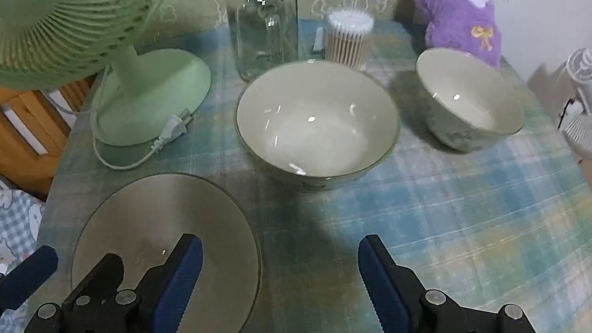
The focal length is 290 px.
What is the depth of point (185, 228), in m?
0.186
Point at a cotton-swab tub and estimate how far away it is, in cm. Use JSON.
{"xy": [350, 37], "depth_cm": 29.2}
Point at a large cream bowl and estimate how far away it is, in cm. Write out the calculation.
Pixel: (317, 126)
Edge pixels: (306, 61), (329, 179)
Size in the image = √((329 − 306)² + (179 − 61)²) = 120 px
Actual size ≈ 10.6 cm
Depth = focal length × actual size ÷ size in the image = 290 × 10.6 ÷ 120 = 25.6 cm
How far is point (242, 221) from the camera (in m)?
0.160
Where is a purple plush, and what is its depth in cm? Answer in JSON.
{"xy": [460, 0], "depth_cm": 27.2}
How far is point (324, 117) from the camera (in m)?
0.255
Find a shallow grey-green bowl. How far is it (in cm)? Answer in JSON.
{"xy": [165, 220], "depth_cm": 18.4}
